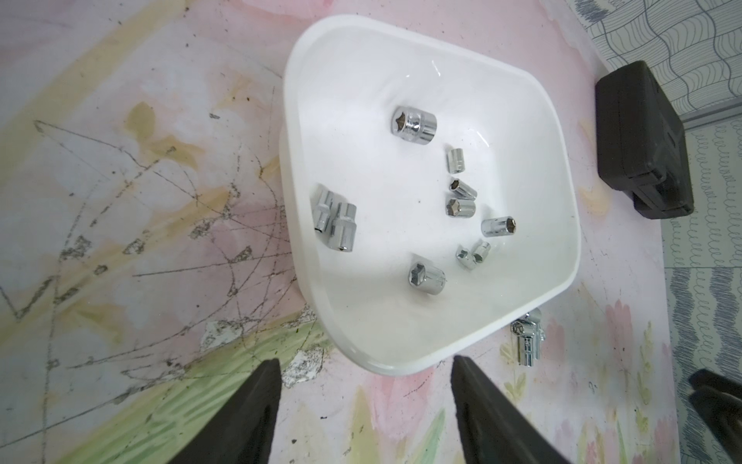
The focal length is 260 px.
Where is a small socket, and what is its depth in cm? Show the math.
Position in the image: (465, 192)
Endpoints: (450, 182), (475, 198)
Apparent size = sqrt((475 - 450)^2 + (198 - 182)^2) = 30 px
Real size ≈ 2.8 cm
Distance = focal length * real size / apparent size = 260 * 2.8 / 30 = 24.3 cm
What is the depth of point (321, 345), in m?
0.17
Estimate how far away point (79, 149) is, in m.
0.12
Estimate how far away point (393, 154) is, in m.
0.21
